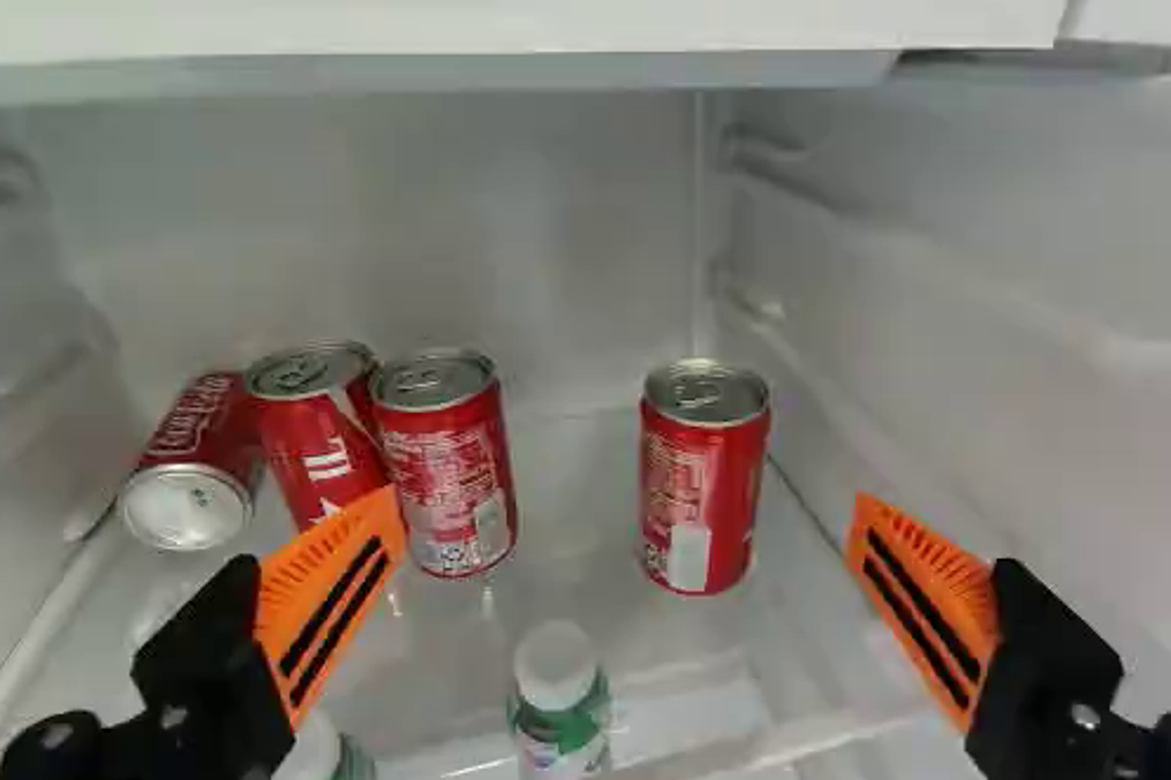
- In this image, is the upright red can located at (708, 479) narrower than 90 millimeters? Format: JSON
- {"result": true}
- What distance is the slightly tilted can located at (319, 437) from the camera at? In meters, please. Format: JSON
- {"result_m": 0.251}
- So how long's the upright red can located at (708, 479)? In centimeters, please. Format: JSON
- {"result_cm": 11.1}
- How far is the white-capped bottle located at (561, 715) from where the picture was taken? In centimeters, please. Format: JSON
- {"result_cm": 27.4}
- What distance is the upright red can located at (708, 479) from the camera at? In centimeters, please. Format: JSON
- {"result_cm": 24.0}
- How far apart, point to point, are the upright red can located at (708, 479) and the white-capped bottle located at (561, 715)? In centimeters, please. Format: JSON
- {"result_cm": 14.2}
